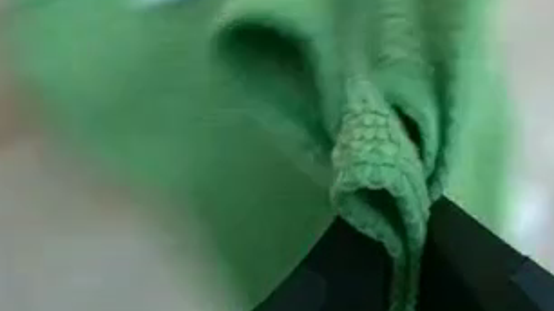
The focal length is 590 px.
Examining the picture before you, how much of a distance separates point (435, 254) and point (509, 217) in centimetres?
20.0

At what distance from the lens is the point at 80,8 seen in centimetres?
13.9

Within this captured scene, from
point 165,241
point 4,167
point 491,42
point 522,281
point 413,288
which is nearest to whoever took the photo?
point 522,281

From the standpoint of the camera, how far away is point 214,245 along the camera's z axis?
0.168m

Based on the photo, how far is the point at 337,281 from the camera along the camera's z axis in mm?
69

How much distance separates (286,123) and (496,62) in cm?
12.2

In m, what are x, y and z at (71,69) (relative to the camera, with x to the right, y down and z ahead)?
(-0.047, -0.020, 0.140)

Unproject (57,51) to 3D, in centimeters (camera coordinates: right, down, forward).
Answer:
(-5.0, -2.4, 13.8)

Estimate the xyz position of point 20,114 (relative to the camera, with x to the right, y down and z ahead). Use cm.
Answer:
(-5.6, -0.9, 13.6)

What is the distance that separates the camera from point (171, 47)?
0.151 m

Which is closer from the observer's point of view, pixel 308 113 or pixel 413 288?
pixel 413 288

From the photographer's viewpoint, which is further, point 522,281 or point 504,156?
point 504,156

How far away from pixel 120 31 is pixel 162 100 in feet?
0.065

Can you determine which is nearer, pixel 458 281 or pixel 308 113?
pixel 458 281

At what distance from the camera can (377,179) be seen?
0.282 feet

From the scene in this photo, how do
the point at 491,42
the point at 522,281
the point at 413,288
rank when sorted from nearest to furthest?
the point at 522,281
the point at 413,288
the point at 491,42

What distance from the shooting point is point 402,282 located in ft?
0.291

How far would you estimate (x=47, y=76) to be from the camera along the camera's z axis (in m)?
0.138

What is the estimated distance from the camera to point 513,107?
24.8cm

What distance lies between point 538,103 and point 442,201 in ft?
0.630

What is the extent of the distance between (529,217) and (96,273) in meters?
0.200

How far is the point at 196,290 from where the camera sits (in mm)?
169

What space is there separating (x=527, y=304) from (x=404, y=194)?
0.094ft
